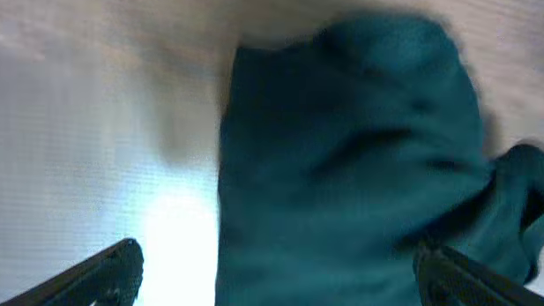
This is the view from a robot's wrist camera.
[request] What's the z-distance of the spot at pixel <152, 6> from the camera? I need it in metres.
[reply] 0.170 m.
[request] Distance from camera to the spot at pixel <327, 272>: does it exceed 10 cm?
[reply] Yes.
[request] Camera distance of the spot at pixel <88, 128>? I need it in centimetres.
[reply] Roughly 17.2 cm from the viewpoint.
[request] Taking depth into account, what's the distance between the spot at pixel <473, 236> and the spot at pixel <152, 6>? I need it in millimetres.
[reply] Somewhere around 258 mm.
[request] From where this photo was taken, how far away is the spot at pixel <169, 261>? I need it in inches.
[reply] 7.5 in or so.
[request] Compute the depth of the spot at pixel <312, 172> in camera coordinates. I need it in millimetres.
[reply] The depth is 174 mm.
